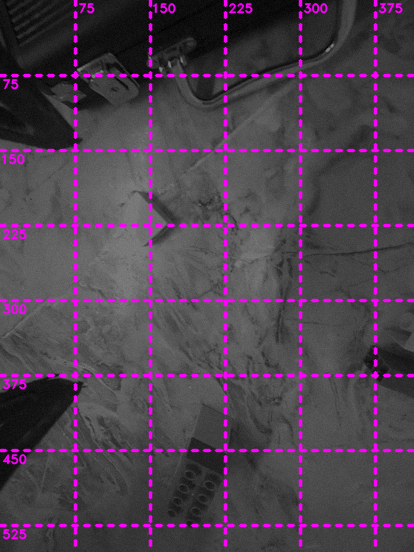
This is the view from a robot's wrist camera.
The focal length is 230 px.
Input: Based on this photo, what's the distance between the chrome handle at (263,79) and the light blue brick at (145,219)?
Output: about 138 mm
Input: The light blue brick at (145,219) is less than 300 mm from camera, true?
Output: yes
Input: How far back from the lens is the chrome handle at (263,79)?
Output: about 170 mm
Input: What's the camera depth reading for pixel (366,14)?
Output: about 151 mm
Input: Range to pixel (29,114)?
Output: about 68 mm
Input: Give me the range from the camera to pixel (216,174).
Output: about 194 mm
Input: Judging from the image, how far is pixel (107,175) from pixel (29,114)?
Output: about 156 mm
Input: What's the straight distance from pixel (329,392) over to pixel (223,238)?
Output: about 165 mm
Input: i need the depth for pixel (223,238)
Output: about 206 mm
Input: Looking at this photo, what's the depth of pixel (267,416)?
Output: about 238 mm
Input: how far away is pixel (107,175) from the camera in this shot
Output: about 213 mm
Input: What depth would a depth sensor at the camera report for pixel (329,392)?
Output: about 219 mm
